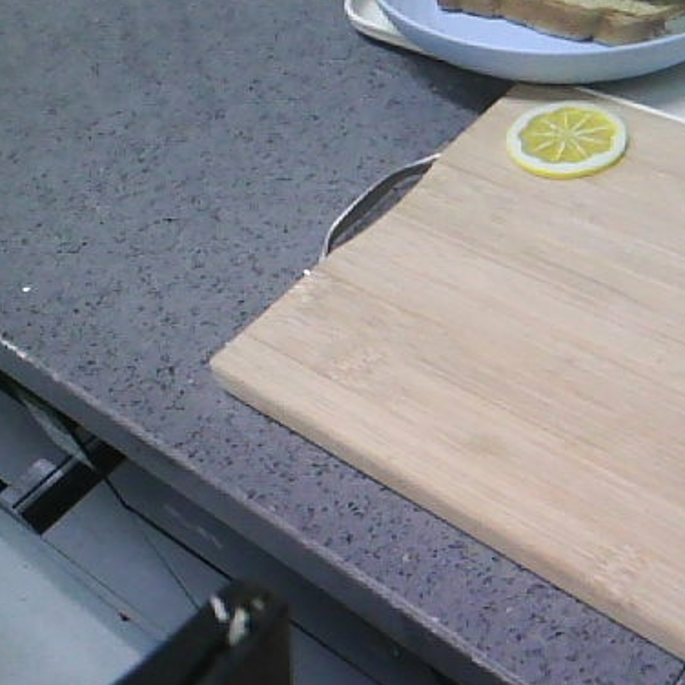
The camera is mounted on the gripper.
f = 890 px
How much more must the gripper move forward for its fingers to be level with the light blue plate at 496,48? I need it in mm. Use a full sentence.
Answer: Counting only the direction the gripper points, the light blue plate at 496,48 is ahead of the jaw tips by 384 millimeters.
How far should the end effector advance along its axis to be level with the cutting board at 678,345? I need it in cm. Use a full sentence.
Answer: The approach depth from the fingertips to the cutting board at 678,345 is about 23.9 centimeters.
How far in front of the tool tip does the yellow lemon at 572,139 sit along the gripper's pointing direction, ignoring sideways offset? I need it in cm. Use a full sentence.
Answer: Along the gripper's pointing direction, the yellow lemon at 572,139 lies ahead of the fingertips by 35.2 centimeters.
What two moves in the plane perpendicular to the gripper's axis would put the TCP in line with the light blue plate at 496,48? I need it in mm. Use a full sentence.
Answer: The alignment correction needed for the light blue plate at 496,48 in the gripper's own frame is 6 millimeters to the right and 74 millimeters up.
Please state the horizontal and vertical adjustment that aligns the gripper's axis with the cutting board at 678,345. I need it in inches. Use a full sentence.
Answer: To line the gripper up with the cutting board at 678,345 in its own frame, it should move 3.0 inches to the right and 1.4 inches down.
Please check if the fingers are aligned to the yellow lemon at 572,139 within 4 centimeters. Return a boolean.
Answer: False
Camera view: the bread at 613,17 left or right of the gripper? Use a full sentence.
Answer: To center on the bread at 613,17, the arm must translate right.
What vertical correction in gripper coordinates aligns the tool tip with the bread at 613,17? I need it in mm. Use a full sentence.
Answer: For the arm to point straight at the bread at 613,17, its up/down shift in the gripper's own frame is 89 millimeters up.
